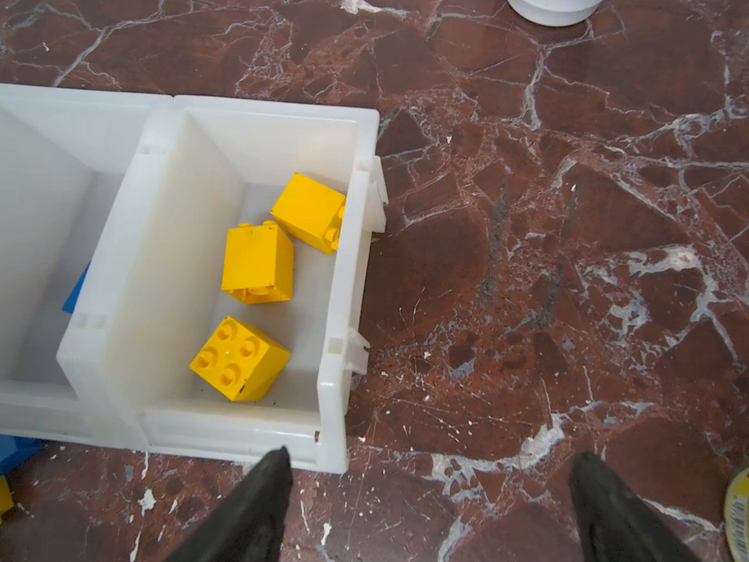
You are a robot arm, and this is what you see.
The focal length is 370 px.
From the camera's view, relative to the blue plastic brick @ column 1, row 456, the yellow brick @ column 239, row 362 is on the right.
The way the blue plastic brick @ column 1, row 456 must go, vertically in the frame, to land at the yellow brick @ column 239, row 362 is up.
